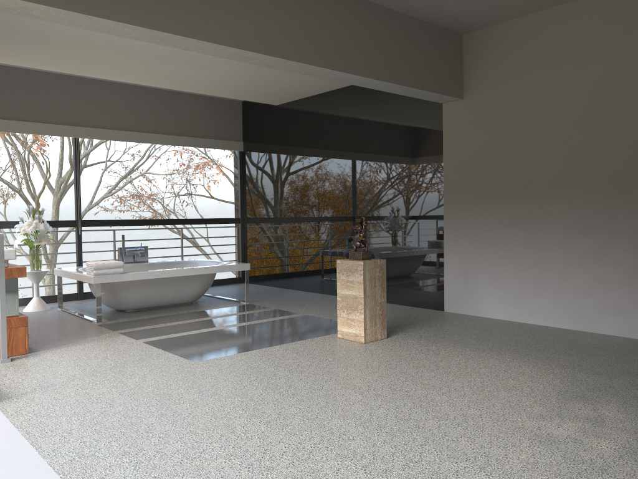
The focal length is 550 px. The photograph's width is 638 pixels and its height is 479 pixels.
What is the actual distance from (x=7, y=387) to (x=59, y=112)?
15.4 feet

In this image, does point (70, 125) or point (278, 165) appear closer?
point (70, 125)

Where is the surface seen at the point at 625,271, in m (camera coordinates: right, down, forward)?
(2.64, 0.32, 4.76)

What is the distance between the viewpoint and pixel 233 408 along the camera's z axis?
10.2ft

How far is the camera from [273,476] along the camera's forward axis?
2.30m

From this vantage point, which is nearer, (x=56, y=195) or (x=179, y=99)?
(x=179, y=99)

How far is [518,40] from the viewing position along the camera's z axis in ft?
17.8

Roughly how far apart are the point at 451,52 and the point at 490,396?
3813 mm

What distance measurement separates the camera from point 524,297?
5462 mm

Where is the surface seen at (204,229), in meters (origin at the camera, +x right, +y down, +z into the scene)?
(-2.19, -0.09, 10.52)

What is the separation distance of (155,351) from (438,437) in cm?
265

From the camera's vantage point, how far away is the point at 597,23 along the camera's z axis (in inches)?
192

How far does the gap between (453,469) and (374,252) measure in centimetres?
469

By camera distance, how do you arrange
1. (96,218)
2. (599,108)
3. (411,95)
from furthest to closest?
(96,218)
(411,95)
(599,108)

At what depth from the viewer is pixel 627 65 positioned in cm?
470

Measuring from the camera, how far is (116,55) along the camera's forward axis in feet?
18.8

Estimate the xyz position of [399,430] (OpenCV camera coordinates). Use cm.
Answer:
(41, 98, 278)

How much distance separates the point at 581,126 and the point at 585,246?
1077 millimetres

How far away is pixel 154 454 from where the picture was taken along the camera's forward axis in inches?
99.6

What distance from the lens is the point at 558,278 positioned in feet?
17.1

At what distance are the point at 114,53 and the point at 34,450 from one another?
4.27m

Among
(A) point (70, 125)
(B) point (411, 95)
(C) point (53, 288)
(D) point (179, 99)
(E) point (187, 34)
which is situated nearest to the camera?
(E) point (187, 34)

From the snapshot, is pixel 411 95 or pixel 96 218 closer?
pixel 411 95
